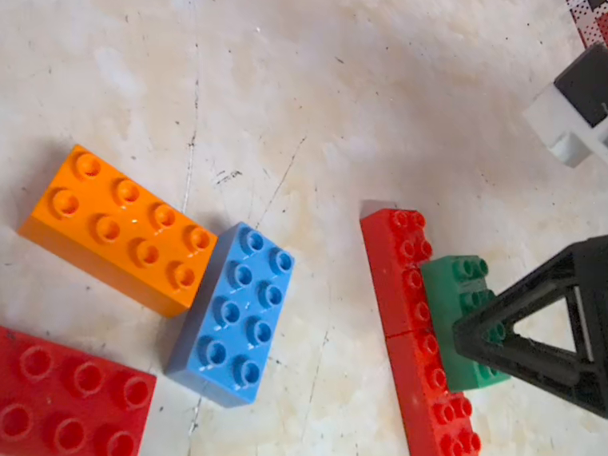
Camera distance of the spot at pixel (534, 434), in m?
Around 0.349m.
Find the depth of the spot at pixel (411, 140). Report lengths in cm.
Around 36.4cm.
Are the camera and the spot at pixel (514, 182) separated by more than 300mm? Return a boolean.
True
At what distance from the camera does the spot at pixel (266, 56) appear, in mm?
Around 299mm.
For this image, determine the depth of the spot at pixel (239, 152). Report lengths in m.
Around 0.265m.
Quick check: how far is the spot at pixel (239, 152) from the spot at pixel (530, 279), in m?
Around 0.151m.
